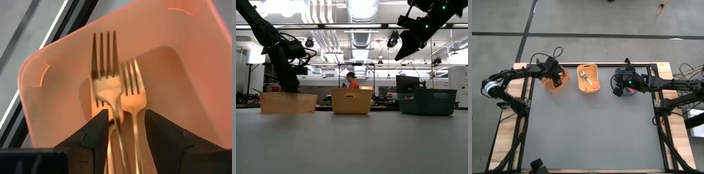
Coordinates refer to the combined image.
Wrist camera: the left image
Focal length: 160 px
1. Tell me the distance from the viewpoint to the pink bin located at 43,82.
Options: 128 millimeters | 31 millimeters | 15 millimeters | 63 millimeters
128 millimeters
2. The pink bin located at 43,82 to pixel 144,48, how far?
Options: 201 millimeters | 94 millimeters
94 millimeters
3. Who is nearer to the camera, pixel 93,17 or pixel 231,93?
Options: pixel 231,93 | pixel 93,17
pixel 231,93
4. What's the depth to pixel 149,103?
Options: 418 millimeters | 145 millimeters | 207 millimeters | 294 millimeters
145 millimeters
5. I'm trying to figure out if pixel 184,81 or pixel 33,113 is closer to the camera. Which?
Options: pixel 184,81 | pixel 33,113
pixel 33,113
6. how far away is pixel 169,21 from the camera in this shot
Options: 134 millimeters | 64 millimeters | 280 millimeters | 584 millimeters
134 millimeters
